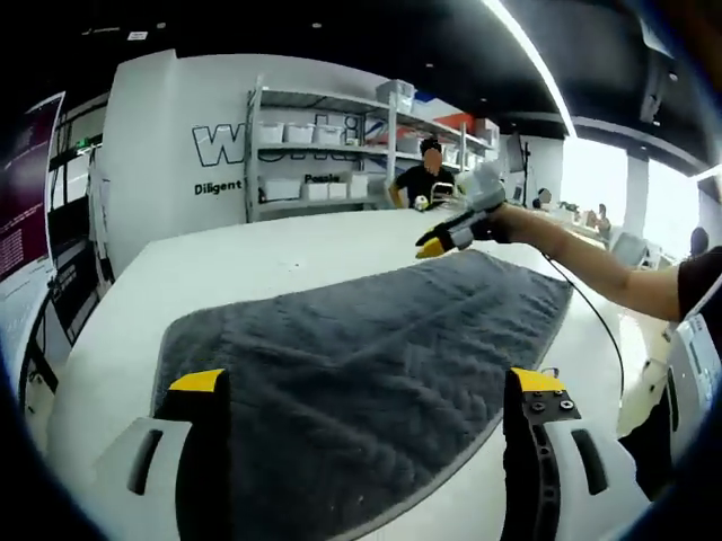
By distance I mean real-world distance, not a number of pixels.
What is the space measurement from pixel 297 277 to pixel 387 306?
165mm

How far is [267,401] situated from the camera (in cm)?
15.7

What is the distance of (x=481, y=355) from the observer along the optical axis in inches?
6.27

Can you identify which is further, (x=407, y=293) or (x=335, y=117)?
(x=335, y=117)

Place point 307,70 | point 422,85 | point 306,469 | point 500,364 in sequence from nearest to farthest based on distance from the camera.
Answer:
point 306,469 → point 500,364 → point 307,70 → point 422,85

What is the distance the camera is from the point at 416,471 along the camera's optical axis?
9.4 cm

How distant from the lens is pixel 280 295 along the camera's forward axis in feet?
1.014

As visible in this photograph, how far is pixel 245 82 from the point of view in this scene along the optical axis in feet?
3.910

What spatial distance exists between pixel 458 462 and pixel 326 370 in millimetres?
124

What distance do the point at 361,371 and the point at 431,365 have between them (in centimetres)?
5.3

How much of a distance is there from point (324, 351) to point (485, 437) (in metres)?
0.150

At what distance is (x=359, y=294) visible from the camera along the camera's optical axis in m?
0.274

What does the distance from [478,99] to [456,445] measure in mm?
3116

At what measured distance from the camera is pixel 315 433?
0.424 ft

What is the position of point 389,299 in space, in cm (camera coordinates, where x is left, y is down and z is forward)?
(-2.5, 3.1, 25.5)

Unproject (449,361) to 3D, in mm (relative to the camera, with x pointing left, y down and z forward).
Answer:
(-63, 68, 163)

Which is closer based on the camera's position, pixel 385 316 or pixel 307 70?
pixel 385 316

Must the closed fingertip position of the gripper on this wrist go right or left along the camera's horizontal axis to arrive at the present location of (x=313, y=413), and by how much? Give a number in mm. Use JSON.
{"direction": "left", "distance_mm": 35}

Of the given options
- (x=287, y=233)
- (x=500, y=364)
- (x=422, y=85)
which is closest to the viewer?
(x=500, y=364)

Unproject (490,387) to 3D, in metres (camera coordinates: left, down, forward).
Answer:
(-0.084, 0.079, 0.131)

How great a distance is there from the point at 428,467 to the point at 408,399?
0.168 feet

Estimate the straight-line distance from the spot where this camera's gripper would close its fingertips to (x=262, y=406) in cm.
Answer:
10.2

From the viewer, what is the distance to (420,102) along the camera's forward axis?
176.3 centimetres

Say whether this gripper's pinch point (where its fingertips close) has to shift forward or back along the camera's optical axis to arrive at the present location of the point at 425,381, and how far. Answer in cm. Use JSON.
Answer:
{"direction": "forward", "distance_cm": 2.6}

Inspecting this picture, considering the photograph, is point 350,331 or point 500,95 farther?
point 500,95

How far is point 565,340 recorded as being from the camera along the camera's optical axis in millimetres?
147

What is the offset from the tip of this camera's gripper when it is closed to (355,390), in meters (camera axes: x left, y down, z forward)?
(0.005, 0.036, 0.032)
